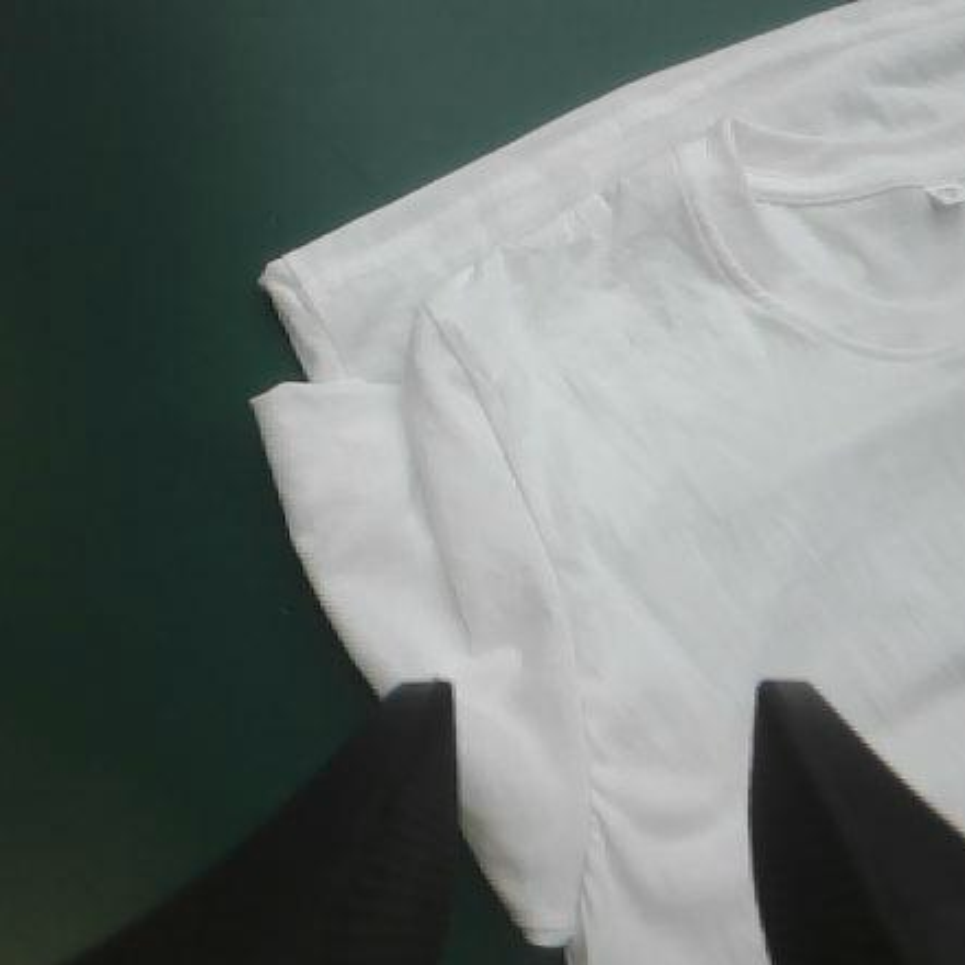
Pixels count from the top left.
the T-shirt @ 911,415 left-right relation to gripper	right
jaw tips to the T-shirt @ 911,415 forward along the tool axis	277 millimeters
